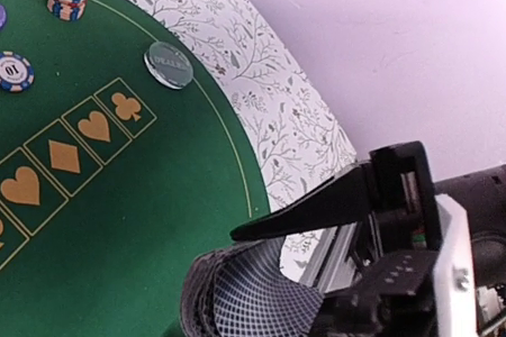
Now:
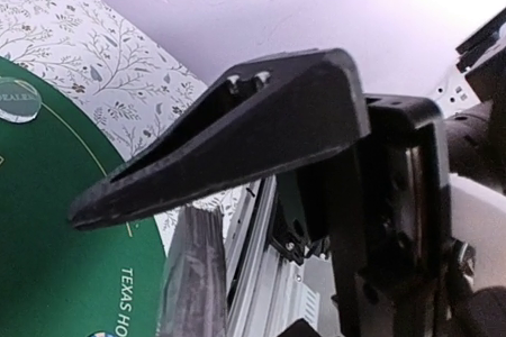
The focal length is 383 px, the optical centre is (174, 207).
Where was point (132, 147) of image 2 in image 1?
[258, 137]
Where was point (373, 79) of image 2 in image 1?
[469, 130]
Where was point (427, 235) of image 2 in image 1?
moved
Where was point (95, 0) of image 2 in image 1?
out of view
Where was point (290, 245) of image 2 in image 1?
[367, 262]
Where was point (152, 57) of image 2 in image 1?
[279, 57]
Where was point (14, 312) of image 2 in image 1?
[149, 259]
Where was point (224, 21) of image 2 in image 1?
[349, 41]
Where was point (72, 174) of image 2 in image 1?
[211, 148]
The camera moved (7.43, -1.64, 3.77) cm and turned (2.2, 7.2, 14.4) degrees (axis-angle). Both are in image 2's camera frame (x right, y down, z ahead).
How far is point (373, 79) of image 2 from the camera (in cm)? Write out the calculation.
Match in image 1: (469, 130)
Lens distortion: too large to triangulate
Depth ≈ 61.6 cm
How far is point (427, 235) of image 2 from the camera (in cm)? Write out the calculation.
Match in image 1: it moved, so can't triangulate
Depth ≈ 9.7 cm
